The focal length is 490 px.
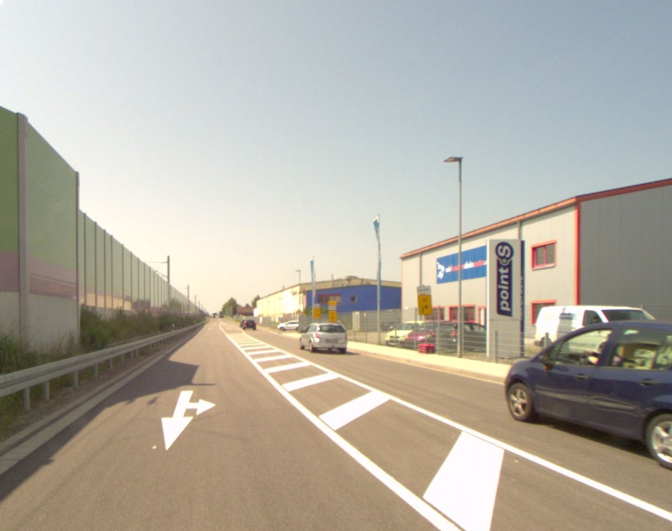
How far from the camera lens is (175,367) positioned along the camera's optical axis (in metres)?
16.7

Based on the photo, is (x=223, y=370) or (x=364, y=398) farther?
(x=223, y=370)

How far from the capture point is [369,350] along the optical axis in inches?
1031

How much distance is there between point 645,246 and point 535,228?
4904 mm

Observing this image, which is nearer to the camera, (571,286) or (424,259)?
(571,286)

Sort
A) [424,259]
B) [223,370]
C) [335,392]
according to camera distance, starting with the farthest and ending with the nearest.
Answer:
[424,259]
[223,370]
[335,392]

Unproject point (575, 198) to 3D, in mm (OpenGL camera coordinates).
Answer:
(11104, 3033, -28804)

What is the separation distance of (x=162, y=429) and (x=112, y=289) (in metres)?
23.9

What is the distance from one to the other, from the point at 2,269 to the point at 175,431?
707cm

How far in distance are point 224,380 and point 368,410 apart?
5.13m

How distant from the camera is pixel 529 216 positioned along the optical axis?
3201 centimetres

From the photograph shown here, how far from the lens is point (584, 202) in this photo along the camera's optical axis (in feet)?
93.7

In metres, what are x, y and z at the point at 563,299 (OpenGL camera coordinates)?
(11.06, -1.99, -29.24)

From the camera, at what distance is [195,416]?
26.3 ft

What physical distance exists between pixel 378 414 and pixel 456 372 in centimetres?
822

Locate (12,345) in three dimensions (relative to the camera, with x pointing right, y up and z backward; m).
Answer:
(-7.43, -1.76, -9.85)

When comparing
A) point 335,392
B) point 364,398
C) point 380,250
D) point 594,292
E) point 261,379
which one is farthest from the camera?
point 380,250

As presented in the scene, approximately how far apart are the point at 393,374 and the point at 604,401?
954 cm

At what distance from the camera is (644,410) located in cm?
610

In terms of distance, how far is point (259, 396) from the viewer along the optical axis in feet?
33.8

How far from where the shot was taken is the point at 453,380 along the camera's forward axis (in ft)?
48.8

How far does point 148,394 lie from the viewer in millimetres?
10356
